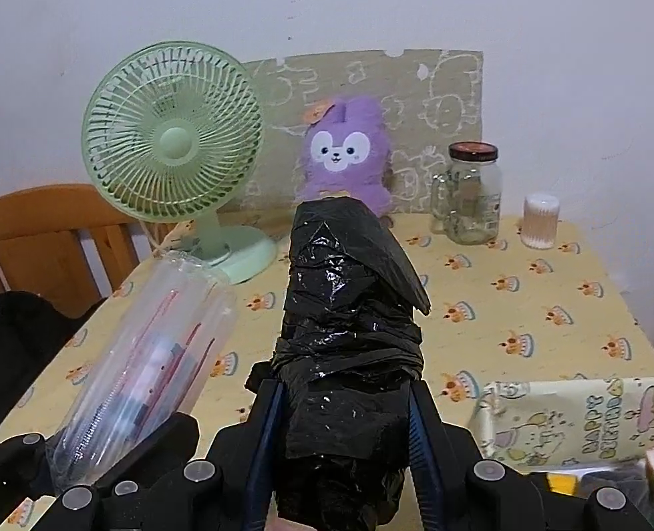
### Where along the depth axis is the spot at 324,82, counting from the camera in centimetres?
61.3

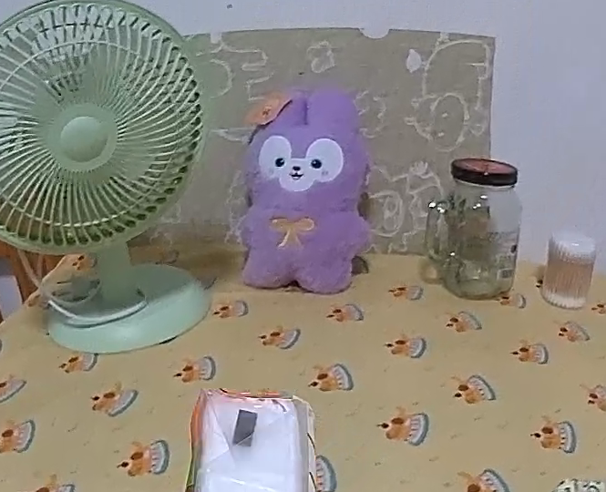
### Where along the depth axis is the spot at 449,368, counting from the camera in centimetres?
45.6

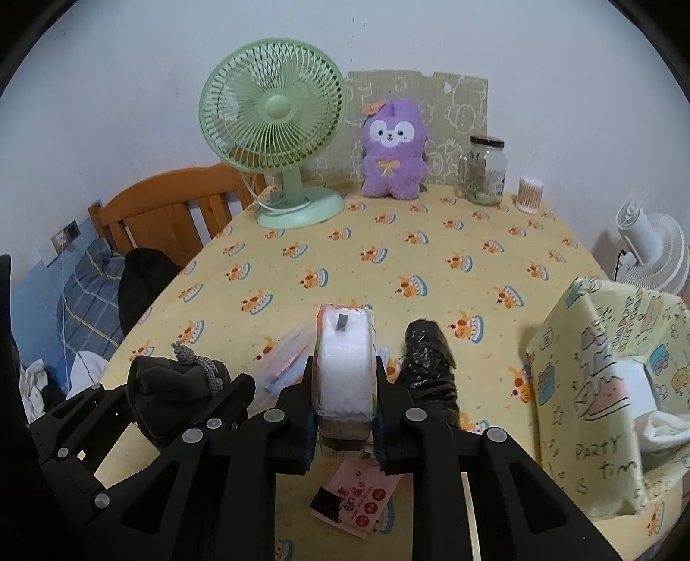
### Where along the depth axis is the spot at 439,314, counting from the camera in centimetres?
25.6

